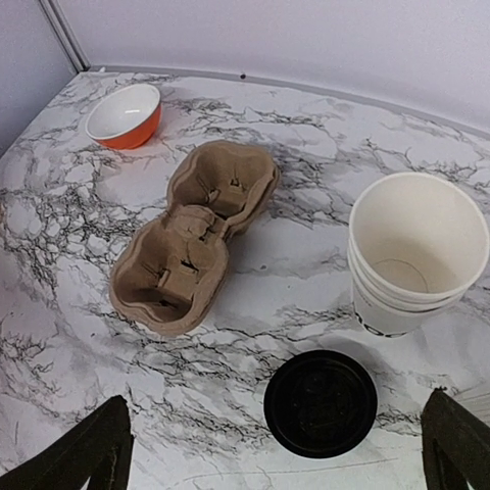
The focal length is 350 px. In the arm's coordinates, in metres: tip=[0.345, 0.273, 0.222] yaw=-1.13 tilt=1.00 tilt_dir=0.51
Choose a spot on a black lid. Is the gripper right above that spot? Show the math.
Black lid: at (321, 395)
Going straight down, the gripper lands at: (301, 428)
Error right in the picture ≈ 0.016 m
Error up in the picture ≈ 0.028 m
Picture right, in the arm's axes = (cos(yaw), sin(yaw)) = (cos(-1.13), sin(-1.13)) = (0.427, -0.904)
Picture up, in the arm's axes = (-sin(yaw), cos(yaw)) = (0.904, 0.427)
Move = error right · picture right + error up · picture up = 0.016 · (0.427, -0.904) + 0.028 · (0.904, 0.427) = (0.032, -0.003) m
New position = tip + move = (0.345, 0.273) + (0.032, -0.003) = (0.377, 0.270) m
Distance to move = √(0.032² + (-0.003)²) = 0.032 m
Lined up (within 0.02 m)? 0.032 ≥ 0.02, so no
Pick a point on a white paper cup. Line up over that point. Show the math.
White paper cup: at (419, 230)
Going straight down, the gripper lands at: (301, 428)
Error right in the picture ≈ 0.099 m
Error up in the picture ≈ 0.135 m
Picture right, in the arm's axes = (cos(yaw), sin(yaw)) = (cos(-1.13), sin(-1.13)) = (0.427, -0.904)
Picture up, in the arm's axes = (-sin(yaw), cos(yaw)) = (0.904, 0.427)
Move = error right · picture right + error up · picture up = 0.099 · (0.427, -0.904) + 0.135 · (0.904, 0.427) = (0.164, -0.032) m
New position = tip + move = (0.345, 0.273) + (0.164, -0.032) = (0.509, 0.241) m
Distance to move = √(0.164² + (-0.032)²) = 0.167 m
Lined up to begin with (within 0.02 m)? 0.167 ≥ 0.02, so no
